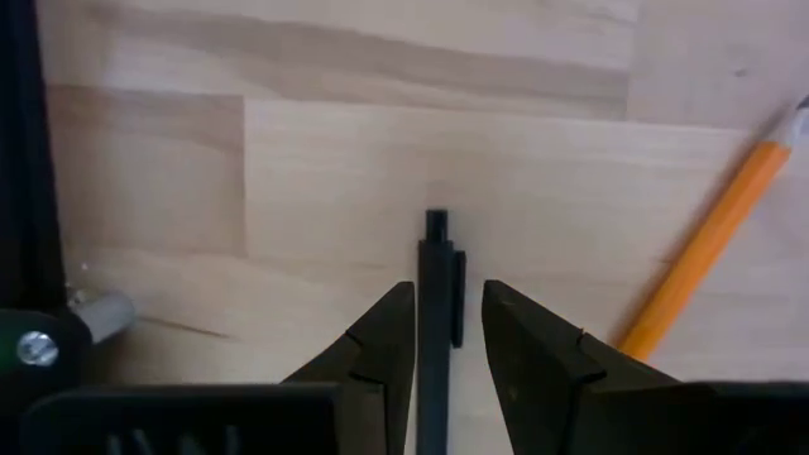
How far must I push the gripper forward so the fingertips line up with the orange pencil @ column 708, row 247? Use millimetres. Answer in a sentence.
Along where the gripper points, the separation between its tips and the orange pencil @ column 708, row 247 is 10 mm.

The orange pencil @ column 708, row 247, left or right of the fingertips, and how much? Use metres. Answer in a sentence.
Relative to the jaws, the side-to-side position of the orange pencil @ column 708, row 247 is 0.075 m to the right.

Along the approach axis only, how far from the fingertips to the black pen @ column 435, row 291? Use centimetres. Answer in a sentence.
In the pointing direction, the distance still to close between the jaws and the black pen @ column 435, row 291 is 1.0 cm.

